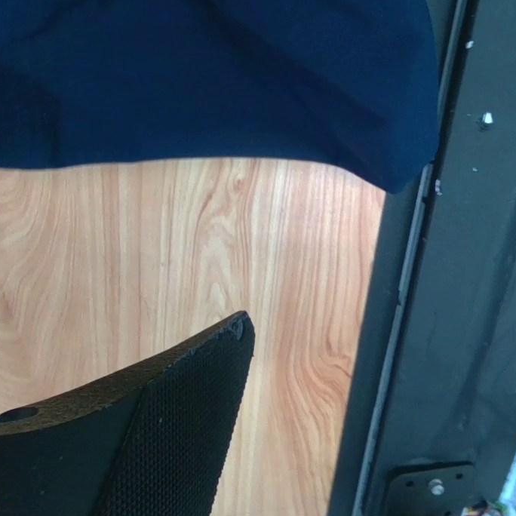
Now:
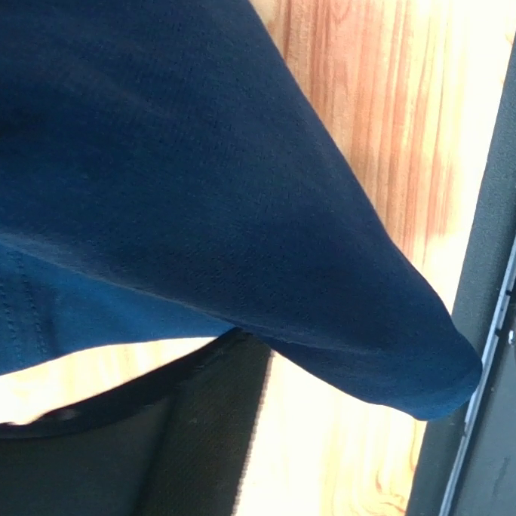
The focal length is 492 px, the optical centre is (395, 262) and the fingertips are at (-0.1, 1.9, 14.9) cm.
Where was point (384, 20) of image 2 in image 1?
out of view
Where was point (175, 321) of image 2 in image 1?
[168, 138]
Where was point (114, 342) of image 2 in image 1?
[108, 157]
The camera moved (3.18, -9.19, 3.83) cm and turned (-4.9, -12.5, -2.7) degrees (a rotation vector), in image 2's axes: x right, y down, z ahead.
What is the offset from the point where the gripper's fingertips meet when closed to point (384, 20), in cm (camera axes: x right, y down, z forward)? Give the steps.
In image 1: out of view, so can't triangulate
Estimated depth ≈ 14.3 cm
Right of the camera = (x − centre x) × depth ÷ focal length = (384 − 395) × 14.3 ÷ 492 = -0.3 cm
Down from the camera = (y − centre y) × depth ÷ focal length = (20 − 262) × 14.3 ÷ 492 = -7.0 cm
From the fingertips = (right, down, depth) − fingertips = (-0.3, -7.0, 14.3) − (-0.1, 1.9, 14.9) = (-0.2, -8.9, -0.6) cm
Between the fingers? no
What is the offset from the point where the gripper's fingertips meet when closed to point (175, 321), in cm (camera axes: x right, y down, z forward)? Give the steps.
In image 1: (168, 138)
Lens distortion: small
Corrected for the turn = (168, 138) rotated by (4.9, 12.5, 2.7) degrees = (291, 95)
Disparity in y = 95 − 321 = -226 px
Pixels from centre = 95 − 262 = -167 px
Depth = (focal length × move down − pixels from centre × move ahead) ÷ disparity = (492 × (-9.19) − (-167) × 3.83) ÷ (-226) = (-4521.48 − (-639.61)) ÷ (-226) = -3881.87 ÷ (-226) = 17.2 cm
Right of the camera = (x − centre x) × depth ÷ focal length = (175 − 395) × 17.2 ÷ 492 = -7.7 cm
Down from the camera = (y − centre y) × depth ÷ focal length = (321 − 262) × 17.2 ÷ 492 = 2.1 cm
From the fingertips = (right, down, depth) − fingertips = (-7.7, 2.1, 17.2) − (-0.1, 1.9, 14.9) = (-7.6, 0.2, 2.3) cm
Between the fingers? no
